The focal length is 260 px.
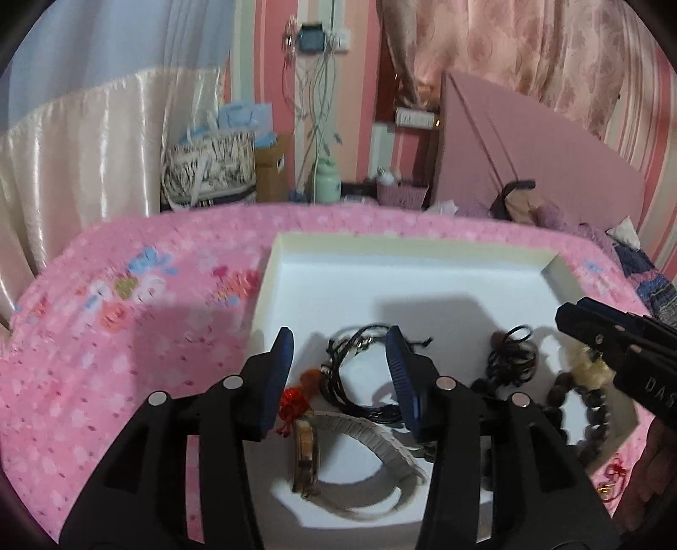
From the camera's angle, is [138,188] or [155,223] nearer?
[155,223]

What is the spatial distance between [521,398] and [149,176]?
0.562 m

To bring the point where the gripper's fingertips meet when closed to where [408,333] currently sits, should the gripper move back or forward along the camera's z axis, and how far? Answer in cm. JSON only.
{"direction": "forward", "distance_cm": 6.4}

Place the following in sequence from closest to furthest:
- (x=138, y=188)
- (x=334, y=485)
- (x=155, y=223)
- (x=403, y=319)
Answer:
(x=334, y=485) → (x=403, y=319) → (x=155, y=223) → (x=138, y=188)

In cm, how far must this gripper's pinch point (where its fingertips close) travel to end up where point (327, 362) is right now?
4.9

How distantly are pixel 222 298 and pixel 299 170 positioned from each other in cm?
84.8

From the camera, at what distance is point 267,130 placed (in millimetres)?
808

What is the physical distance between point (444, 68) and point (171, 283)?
1.026 m

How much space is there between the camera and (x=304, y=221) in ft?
0.975

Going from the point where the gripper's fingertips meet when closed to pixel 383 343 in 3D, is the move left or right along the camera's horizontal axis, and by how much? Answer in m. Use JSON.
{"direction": "right", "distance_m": 0.034}

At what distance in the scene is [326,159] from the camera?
0.909 metres

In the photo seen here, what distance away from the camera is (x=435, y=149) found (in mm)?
852

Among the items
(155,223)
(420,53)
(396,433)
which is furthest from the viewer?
(420,53)

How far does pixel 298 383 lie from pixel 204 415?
106 mm

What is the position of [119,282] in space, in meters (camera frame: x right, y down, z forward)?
(-0.208, 0.012, 0.185)

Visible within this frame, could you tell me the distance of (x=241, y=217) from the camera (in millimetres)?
302

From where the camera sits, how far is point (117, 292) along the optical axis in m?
0.180

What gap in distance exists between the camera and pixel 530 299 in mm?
224

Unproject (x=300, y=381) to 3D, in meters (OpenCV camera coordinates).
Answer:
(-0.025, 0.073, 0.159)

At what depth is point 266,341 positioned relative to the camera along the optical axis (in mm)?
175

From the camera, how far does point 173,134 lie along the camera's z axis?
0.497 meters

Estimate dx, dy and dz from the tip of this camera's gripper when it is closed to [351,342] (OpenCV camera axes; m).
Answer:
(0.009, 0.014, 0.041)

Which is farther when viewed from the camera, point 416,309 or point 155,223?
point 155,223

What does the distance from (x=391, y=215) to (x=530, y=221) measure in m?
0.810

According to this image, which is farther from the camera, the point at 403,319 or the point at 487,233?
the point at 487,233

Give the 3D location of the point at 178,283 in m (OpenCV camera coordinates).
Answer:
(-0.150, 0.013, 0.214)

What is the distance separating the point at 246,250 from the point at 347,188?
31.15 inches
